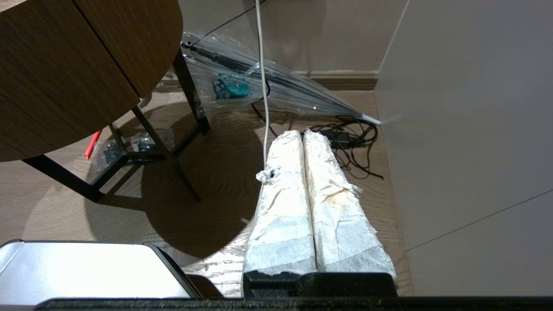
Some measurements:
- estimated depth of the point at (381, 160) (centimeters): 77
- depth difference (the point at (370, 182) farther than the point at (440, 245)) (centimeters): 25
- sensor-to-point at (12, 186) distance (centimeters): 79
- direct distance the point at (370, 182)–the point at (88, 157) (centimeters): 83
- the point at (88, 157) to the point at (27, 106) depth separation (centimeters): 55
